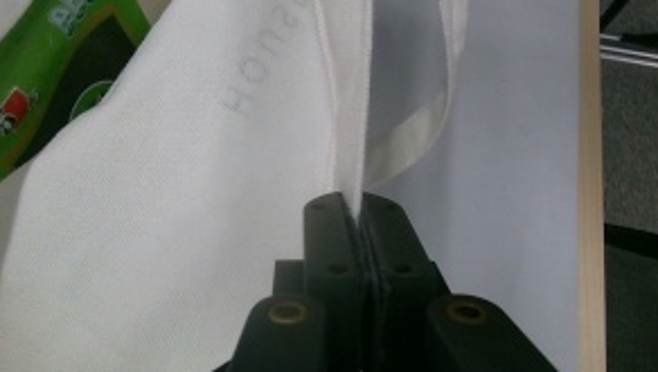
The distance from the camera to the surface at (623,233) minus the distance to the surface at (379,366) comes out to 39 centimetres.
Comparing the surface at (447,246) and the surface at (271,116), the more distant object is the surface at (447,246).
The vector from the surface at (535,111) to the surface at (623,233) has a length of 22 centimetres.
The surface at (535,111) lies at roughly 33 centimetres from the camera.
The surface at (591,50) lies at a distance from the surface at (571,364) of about 23 centimetres.
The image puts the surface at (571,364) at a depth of 26 centimetres.
